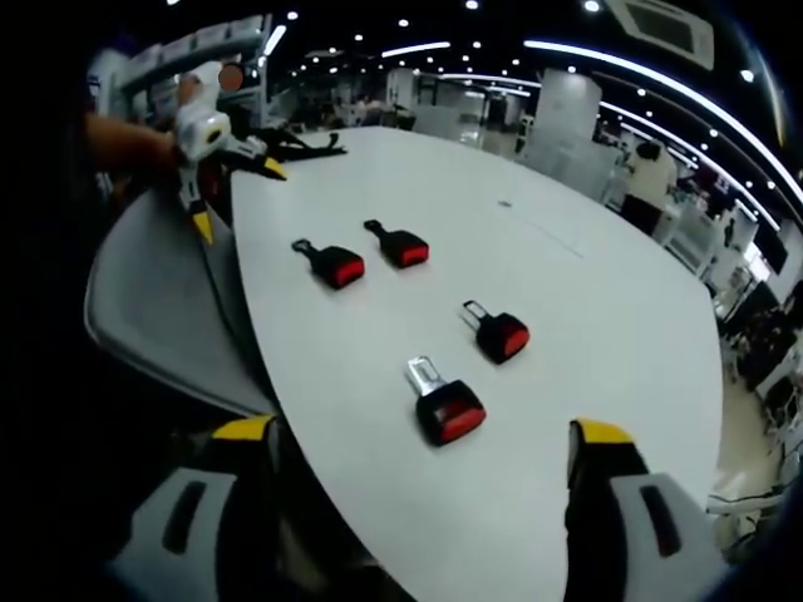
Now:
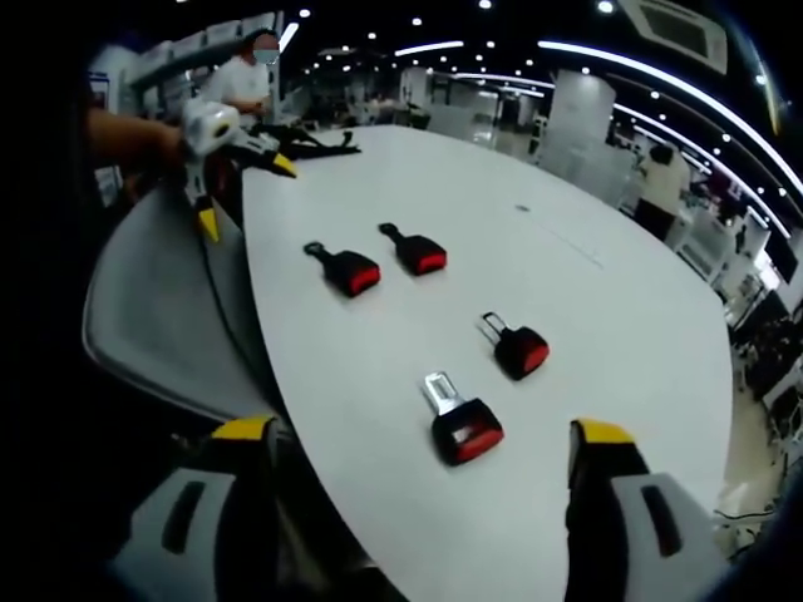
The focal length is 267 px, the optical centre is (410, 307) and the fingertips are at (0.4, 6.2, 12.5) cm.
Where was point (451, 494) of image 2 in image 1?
[437, 477]
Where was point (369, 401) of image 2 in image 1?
[355, 387]
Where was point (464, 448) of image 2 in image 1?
[447, 427]
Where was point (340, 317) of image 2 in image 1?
[327, 309]
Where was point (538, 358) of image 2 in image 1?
[519, 342]
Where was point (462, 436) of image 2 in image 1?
[443, 414]
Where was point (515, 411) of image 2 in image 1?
[497, 393]
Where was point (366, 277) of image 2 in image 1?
[352, 270]
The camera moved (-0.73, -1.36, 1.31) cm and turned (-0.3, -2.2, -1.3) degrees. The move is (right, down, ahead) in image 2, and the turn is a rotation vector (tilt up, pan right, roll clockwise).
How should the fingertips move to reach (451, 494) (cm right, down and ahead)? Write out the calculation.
Match in image 1: (437, 477)
Lens distortion: too large to triangulate
Depth ≈ 18.0 cm
Right of the camera ≈ 3.4 cm
Down from the camera ≈ 15.6 cm
From the fingertips = (right, down, depth) - fingertips = (3.4, 15.6, 18.0) - (0.4, 6.2, 12.5) = (3.0, 9.4, 5.5) cm
Between the fingers? no
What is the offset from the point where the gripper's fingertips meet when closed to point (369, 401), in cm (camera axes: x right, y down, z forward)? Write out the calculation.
Match in image 1: (355, 387)
Lens distortion: too large to triangulate
Depth ≈ 23.7 cm
Right of the camera ≈ -3.8 cm
Down from the camera ≈ 8.9 cm
From the fingertips = (right, down, depth) - fingertips = (-3.8, 8.9, 23.7) - (0.4, 6.2, 12.5) = (-4.2, 2.7, 11.2) cm
Between the fingers? no
